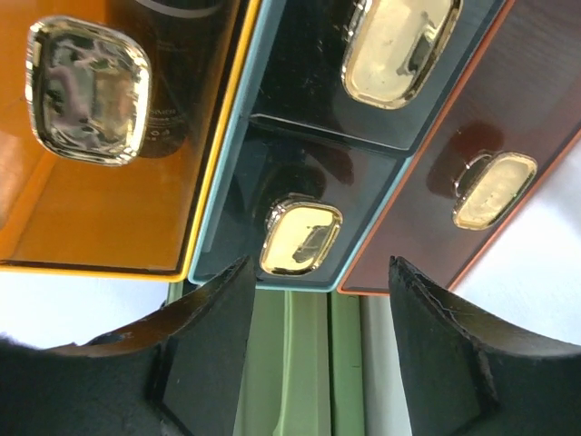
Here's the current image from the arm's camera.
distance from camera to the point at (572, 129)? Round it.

0.16 metres

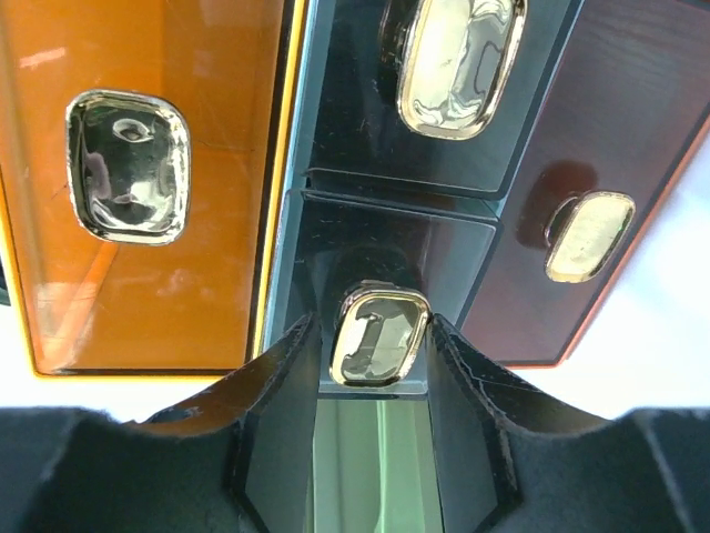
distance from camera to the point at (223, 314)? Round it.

0.16 metres

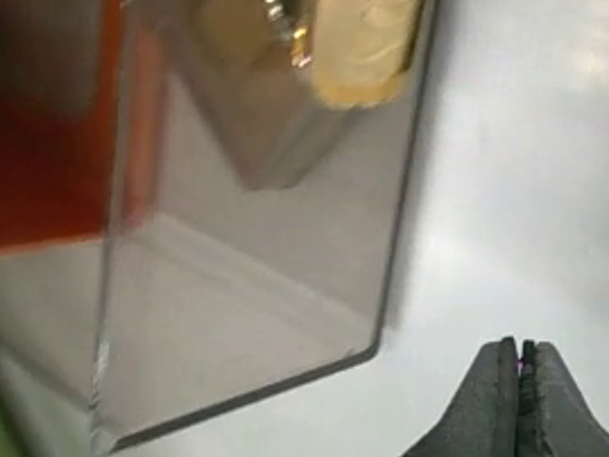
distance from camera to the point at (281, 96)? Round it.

0.17 metres

